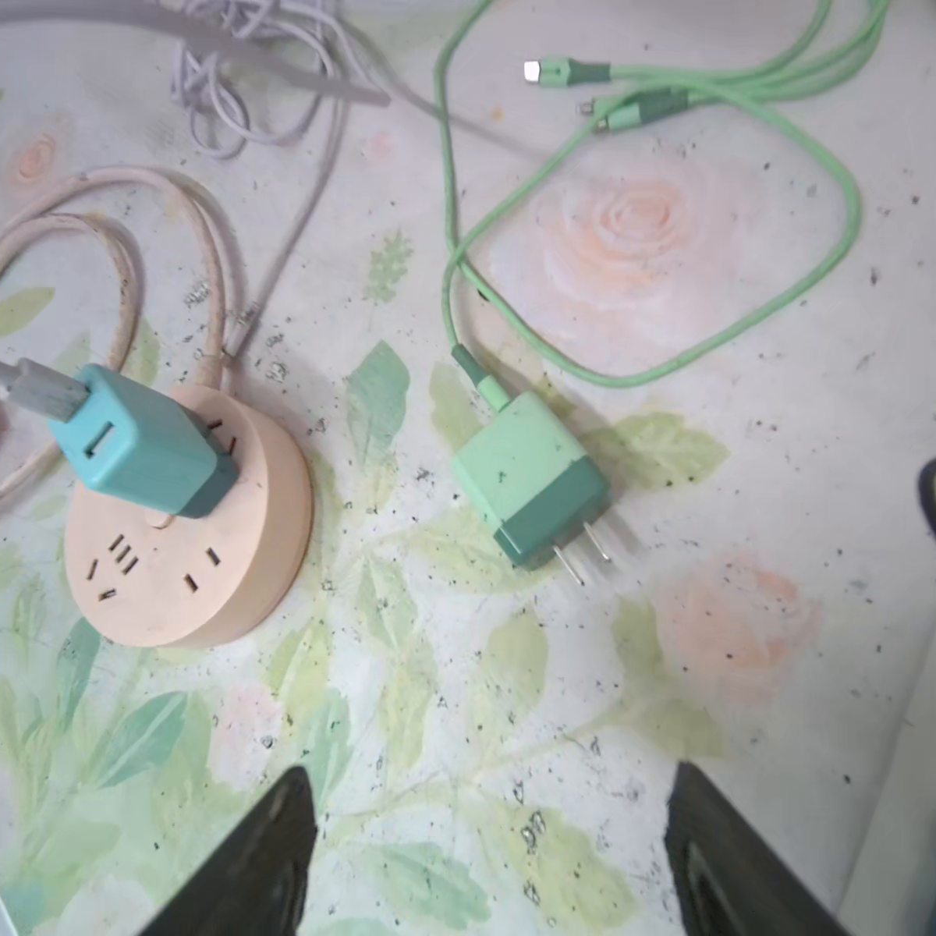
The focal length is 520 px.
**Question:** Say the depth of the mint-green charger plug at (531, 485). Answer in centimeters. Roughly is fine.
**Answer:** It's 17 centimetres away.

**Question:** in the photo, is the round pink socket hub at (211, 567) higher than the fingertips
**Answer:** Yes.

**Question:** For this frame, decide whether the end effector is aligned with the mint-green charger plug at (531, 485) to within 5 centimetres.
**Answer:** Yes

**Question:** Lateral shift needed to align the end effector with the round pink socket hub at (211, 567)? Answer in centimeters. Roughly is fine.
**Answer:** My estimate is 10 centimetres to the left.

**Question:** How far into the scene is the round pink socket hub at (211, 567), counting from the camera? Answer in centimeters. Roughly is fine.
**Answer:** Roughly 20 centimetres from the viewpoint.

